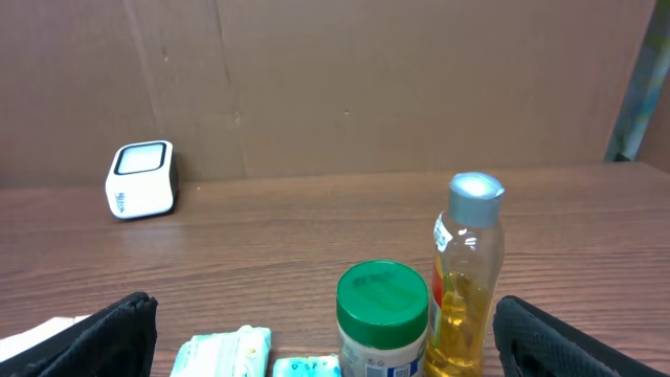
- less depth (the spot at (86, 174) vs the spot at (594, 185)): spot at (594, 185)
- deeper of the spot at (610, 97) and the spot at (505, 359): spot at (610, 97)
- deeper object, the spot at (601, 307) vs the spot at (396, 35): spot at (396, 35)
